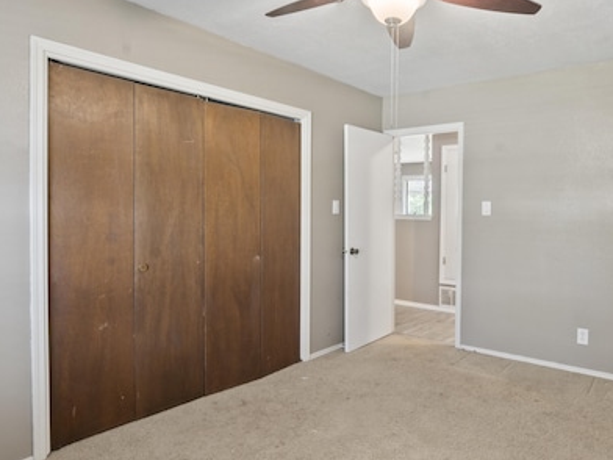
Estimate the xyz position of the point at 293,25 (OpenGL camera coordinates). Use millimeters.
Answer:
(-68, 1248, -2743)

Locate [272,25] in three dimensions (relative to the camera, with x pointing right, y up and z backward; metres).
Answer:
(-0.19, 1.25, -2.77)

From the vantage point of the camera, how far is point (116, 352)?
2700 millimetres

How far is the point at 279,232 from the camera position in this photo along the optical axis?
352cm

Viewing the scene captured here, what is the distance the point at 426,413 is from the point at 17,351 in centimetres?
220

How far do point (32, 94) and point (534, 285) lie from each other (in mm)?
3543

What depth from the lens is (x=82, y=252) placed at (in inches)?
101

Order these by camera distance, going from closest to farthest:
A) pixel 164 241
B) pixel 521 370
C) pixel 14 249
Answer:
1. pixel 14 249
2. pixel 164 241
3. pixel 521 370

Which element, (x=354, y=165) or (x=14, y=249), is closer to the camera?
(x=14, y=249)

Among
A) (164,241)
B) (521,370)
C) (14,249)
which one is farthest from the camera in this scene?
(521,370)

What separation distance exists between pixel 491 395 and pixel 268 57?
113 inches

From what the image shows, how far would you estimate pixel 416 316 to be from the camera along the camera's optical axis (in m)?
5.18

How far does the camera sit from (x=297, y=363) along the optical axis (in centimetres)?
368

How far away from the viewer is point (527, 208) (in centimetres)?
349

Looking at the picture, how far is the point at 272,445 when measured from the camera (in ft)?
8.09

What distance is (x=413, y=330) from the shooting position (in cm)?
457

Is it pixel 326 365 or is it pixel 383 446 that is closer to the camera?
pixel 383 446

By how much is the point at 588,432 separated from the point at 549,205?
171 centimetres

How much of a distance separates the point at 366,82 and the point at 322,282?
180cm

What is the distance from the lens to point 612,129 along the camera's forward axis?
120 inches

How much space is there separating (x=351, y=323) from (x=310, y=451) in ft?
5.35

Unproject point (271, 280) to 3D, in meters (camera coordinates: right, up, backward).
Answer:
(-0.25, -0.38, -3.48)

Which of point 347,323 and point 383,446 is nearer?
point 383,446
